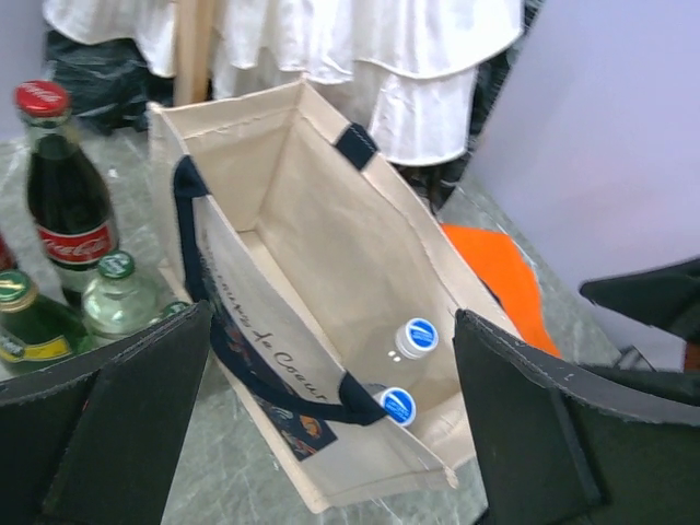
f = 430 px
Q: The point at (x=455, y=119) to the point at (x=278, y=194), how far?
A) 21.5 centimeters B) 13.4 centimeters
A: A) 21.5 centimeters
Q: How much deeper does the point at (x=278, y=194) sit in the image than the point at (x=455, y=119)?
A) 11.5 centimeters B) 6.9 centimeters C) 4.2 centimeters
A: B) 6.9 centimeters
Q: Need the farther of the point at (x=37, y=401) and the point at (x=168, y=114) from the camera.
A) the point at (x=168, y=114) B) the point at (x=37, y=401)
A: A) the point at (x=168, y=114)
